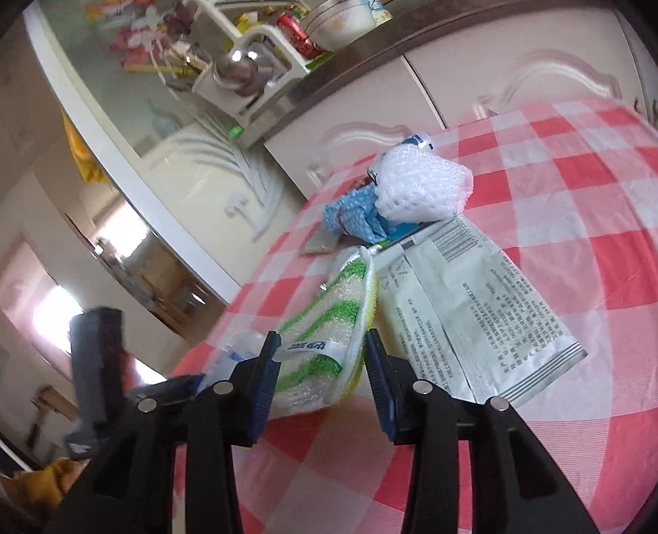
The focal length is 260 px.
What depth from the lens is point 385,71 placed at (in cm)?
33.5

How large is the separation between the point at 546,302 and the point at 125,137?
29.60 inches

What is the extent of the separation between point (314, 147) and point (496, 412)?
1.859ft

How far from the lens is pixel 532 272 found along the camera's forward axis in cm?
12.8

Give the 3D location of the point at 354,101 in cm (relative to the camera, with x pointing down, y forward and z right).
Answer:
(-29.9, 40.6, 4.9)

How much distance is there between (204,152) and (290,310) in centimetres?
52.7

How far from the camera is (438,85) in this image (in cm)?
31.4

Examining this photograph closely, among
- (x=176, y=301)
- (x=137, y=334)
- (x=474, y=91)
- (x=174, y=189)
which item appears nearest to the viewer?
(x=474, y=91)

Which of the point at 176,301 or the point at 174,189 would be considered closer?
the point at 174,189

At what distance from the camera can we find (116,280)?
174.1cm

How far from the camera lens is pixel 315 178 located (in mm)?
601

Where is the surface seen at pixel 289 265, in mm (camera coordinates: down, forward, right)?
(-3, 349, -53)

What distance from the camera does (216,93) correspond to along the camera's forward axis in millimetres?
428

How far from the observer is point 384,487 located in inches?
3.79

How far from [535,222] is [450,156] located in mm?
179

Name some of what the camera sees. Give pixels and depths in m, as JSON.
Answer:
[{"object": "bottle", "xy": [236, 352], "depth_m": 0.190}, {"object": "silver wrapper", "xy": [476, 313], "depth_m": 0.126}, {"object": "red-checked table", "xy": [540, 206], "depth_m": 0.152}]

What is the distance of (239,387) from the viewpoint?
0.255ft

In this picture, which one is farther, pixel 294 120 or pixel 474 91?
pixel 294 120
